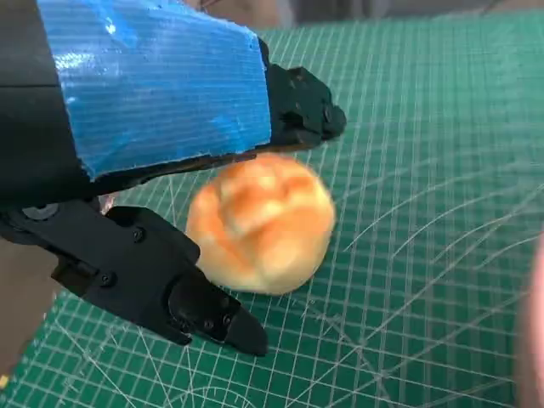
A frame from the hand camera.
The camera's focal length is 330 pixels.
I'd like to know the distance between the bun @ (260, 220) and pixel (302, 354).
6.7 centimeters.
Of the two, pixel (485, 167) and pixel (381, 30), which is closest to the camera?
Pixel (485, 167).
